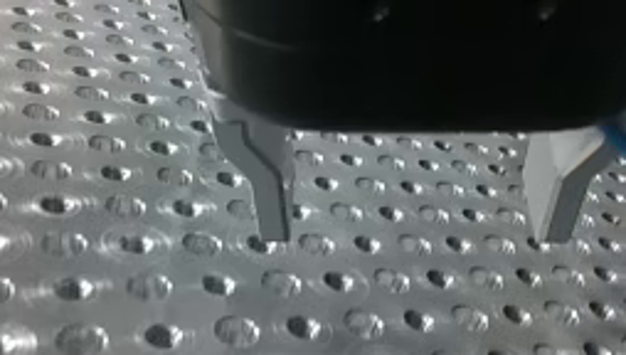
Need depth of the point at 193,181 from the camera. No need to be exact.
190mm.
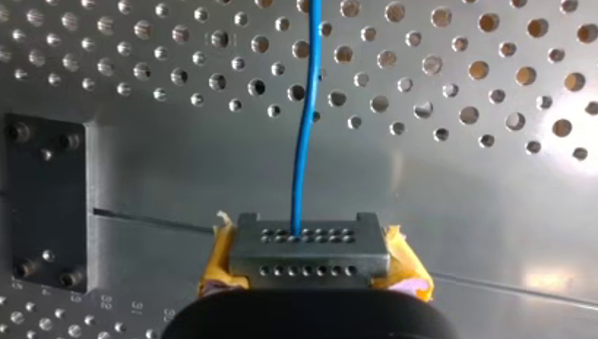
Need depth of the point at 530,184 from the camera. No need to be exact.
203mm.
